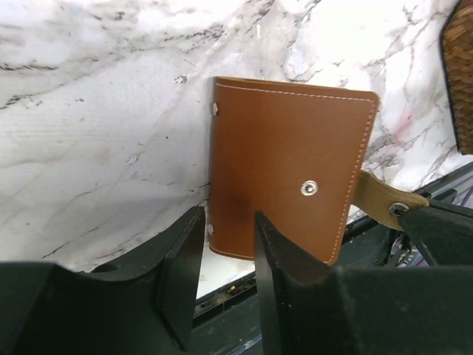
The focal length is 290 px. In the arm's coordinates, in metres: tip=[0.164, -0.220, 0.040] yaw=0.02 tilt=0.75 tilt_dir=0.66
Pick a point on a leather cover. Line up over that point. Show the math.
Leather cover: at (283, 136)
Spot straight below the gripper: (197, 195)
Error right in the image: about 0.032 m
Error up in the image: about 0.038 m
Image right, in the arm's axes = (cos(yaw), sin(yaw)) = (cos(0.02), sin(0.02)) = (1.000, 0.020)
Image up, in the arm's axes = (-sin(yaw), cos(yaw)) = (-0.020, 1.000)
Move = error right * image right + error up * image up = 0.032 * (1.000, 0.020) + 0.038 * (-0.020, 1.000) = (0.031, 0.039) m
Goal = tip + move = (0.164, -0.220) + (0.031, 0.039) = (0.195, -0.181) m
Length of the move = sqrt(0.031^2 + 0.039^2) = 0.050 m
Lined up already (within 0.02 m)? 0.050 >= 0.02, so no
